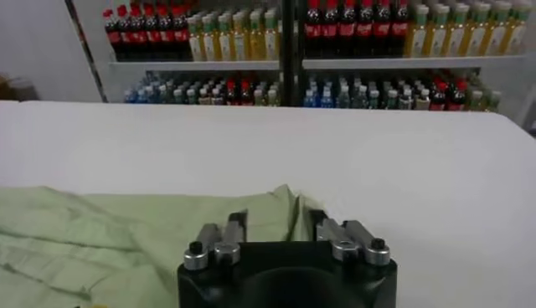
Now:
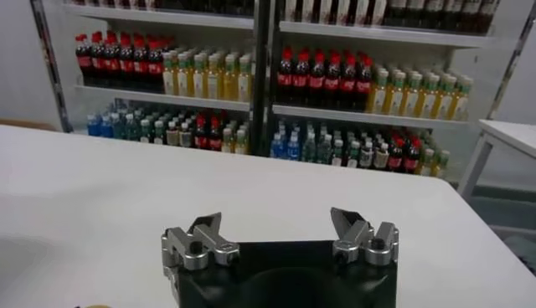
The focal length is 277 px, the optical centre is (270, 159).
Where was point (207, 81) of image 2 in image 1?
[233, 43]
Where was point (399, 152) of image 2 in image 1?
[441, 98]
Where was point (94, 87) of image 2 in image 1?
[126, 62]
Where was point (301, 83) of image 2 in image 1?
[331, 32]
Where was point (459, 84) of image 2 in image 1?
[515, 11]
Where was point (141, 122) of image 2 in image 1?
[174, 92]
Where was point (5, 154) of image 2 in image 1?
[65, 125]
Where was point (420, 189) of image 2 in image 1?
[472, 125]
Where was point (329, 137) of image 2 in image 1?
[364, 88]
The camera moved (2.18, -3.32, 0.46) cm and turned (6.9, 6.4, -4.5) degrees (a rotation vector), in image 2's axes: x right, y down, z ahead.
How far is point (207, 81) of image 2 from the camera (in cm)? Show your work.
Same point in image 1: (233, 43)
Lens distortion: small
Corrected for the turn = (233, 43) rotated by (-6.9, -6.4, 4.5) degrees = (211, 75)
Parallax in y = 75 - 81 = -6 px, too small to triangulate
Estimated depth: about 132.0 cm
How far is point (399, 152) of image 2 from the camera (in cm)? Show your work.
Same point in image 1: (441, 98)
Lens distortion: small
Corrected for the turn = (441, 98) rotated by (-6.9, -6.4, 4.5) degrees = (401, 146)
Parallax in y = 146 - 152 = -6 px, too small to triangulate
Estimated depth: about 134.5 cm
